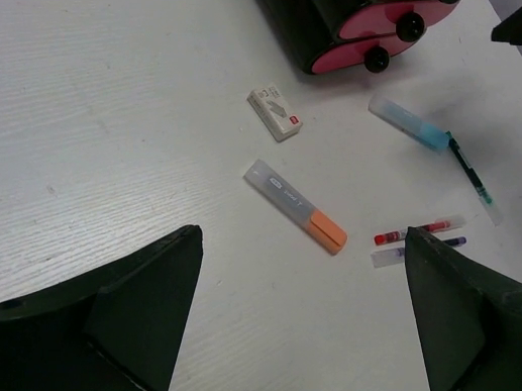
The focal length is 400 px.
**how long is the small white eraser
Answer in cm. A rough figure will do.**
6 cm

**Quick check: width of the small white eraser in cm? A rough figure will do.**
3 cm

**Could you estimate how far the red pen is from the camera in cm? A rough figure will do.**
49 cm

